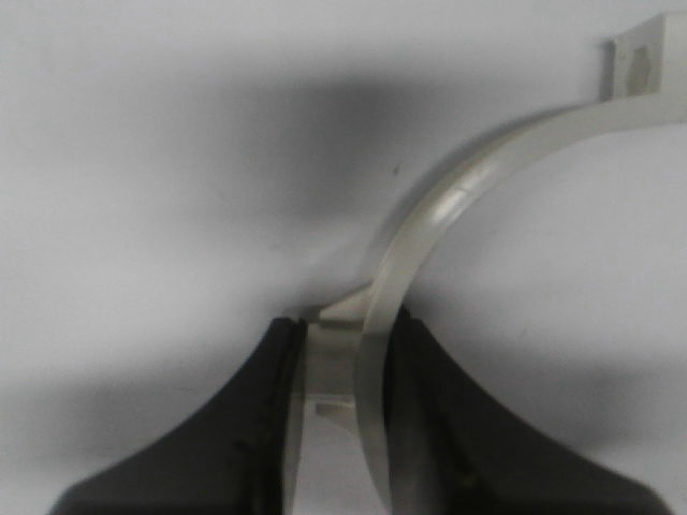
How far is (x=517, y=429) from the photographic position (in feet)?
0.250

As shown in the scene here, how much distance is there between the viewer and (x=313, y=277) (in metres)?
0.130

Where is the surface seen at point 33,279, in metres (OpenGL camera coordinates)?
(-0.071, -0.011, -0.122)

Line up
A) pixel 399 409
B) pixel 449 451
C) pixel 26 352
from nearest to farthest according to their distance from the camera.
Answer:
pixel 449 451 < pixel 399 409 < pixel 26 352

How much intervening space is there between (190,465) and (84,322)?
0.243ft

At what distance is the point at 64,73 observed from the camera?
11.8 cm

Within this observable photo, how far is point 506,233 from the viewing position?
5.30 inches

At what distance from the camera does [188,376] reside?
0.424 ft

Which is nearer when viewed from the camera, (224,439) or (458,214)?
(224,439)

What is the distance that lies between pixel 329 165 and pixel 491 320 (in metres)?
0.058

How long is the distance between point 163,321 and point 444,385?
71mm

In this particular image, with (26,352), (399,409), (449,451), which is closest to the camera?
(449,451)

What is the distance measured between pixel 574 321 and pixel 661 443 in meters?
0.045

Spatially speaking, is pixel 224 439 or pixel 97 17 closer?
pixel 224 439

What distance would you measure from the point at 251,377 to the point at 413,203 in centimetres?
6.0

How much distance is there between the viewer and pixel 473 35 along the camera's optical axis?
0.126 meters

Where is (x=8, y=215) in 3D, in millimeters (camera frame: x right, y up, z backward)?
(-76, 4, -120)

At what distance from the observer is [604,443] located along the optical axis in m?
0.145

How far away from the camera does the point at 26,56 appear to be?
0.116 metres

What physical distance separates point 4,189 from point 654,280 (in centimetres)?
16.2

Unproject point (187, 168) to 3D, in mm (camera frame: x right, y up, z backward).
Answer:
(-37, 15, -123)

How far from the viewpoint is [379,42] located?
0.125m
